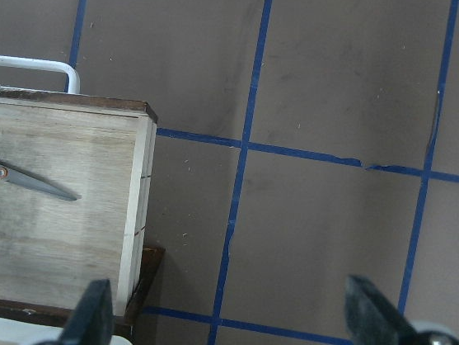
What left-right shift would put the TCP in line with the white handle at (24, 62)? Something like 18 cm left.
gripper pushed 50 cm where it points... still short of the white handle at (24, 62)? no
